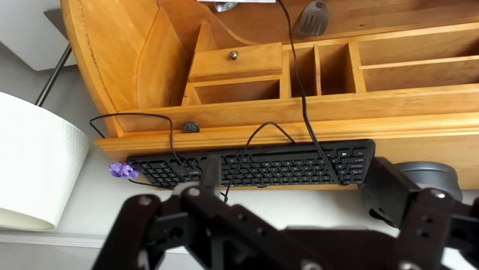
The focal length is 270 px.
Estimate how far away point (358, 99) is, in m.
0.434
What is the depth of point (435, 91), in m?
0.409
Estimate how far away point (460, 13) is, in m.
0.672
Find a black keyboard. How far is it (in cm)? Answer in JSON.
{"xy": [285, 164], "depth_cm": 47.9}
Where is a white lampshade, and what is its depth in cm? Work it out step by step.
Pixel: (43, 143)
Edge pixels: (44, 109), (44, 229)
Apparent span = 229 - 109 = 120 px
Actual span ≈ 29.7 cm
Distance = focal length × actual span / apparent span = 270 × 29.7 / 120 = 66.8 cm
